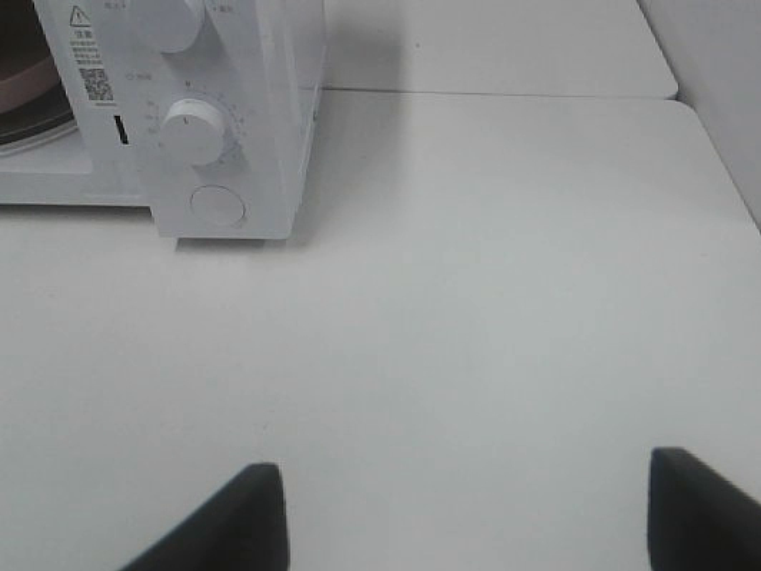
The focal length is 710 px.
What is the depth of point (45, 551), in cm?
36.4
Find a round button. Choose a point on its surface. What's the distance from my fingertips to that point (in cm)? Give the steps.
Where the fingertips would meet: at (458, 503), depth: about 12.0 cm
Round button: at (166, 25), depth: about 38.4 cm
Forward = object depth - fingertip depth = 38.4 - 12.0 = 26.4 cm
Right of the fingertips: about -15.5 cm
Down from the fingertips: about -18.7 cm
Total distance = sqrt(forward^2 + right^2 + down^2) = sqrt(26.4^2 + (-15.5)^2 + (-18.7)^2) = 35.9 cm
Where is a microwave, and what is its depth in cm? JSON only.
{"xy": [166, 106], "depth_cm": 43.2}
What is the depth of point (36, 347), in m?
0.454
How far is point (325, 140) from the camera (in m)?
0.624
